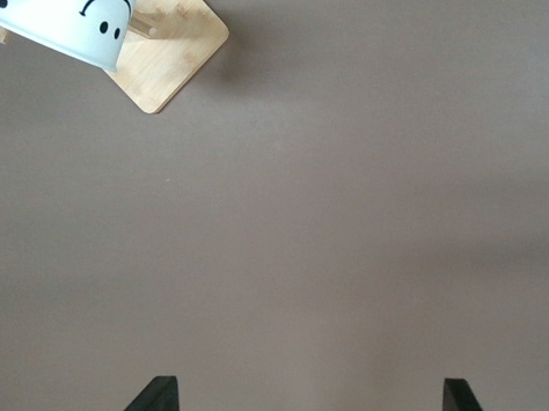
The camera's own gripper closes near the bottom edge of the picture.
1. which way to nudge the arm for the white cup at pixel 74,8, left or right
Looks like left.
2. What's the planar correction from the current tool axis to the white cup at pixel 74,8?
Go 18.3 cm to the left and 21.1 cm up.
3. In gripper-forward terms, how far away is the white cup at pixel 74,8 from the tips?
Around 17.9 cm to go.
